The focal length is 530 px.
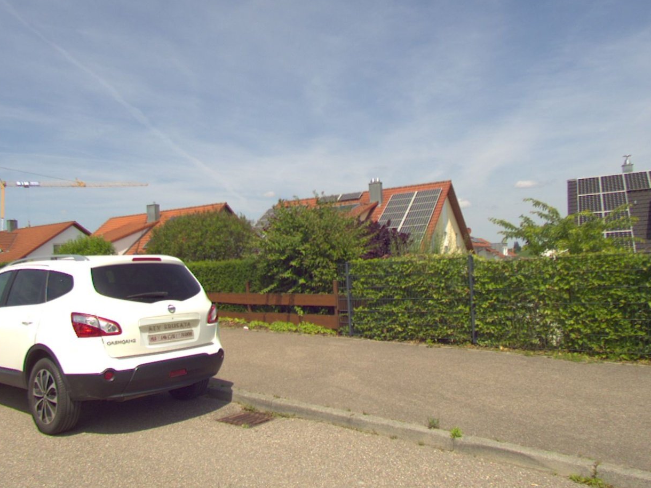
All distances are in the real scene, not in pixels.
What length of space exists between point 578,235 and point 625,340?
7183 millimetres

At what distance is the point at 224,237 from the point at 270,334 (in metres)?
4.44

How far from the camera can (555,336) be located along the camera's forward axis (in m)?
7.34

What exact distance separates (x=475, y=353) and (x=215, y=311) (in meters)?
3.89

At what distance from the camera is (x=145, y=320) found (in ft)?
15.6

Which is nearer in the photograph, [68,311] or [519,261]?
[68,311]

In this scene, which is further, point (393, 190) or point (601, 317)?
point (393, 190)

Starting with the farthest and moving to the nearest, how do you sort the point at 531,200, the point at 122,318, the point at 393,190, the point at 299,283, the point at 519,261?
the point at 393,190 > the point at 531,200 > the point at 299,283 > the point at 519,261 > the point at 122,318

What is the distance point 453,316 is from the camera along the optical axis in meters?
8.24

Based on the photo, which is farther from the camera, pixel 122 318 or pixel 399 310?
pixel 399 310

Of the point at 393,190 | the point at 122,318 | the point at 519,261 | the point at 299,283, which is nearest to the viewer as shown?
the point at 122,318

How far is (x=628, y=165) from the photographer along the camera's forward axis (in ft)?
90.5

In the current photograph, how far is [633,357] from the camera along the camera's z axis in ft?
22.4

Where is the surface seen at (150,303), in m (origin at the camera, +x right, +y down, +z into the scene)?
(-1.63, 0.54, 4.83)

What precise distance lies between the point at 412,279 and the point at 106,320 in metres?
5.31

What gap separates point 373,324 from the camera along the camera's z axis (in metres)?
9.11

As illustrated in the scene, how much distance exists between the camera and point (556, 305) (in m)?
7.45

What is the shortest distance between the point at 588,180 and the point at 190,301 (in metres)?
27.1

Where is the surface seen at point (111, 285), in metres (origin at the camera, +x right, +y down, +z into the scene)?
(-1.95, 0.36, 4.72)

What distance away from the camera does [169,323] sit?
4909mm

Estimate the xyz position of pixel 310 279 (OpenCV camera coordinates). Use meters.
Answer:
(-0.31, 0.69, 10.70)

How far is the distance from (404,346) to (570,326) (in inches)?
90.5

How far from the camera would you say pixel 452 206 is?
33.4 meters
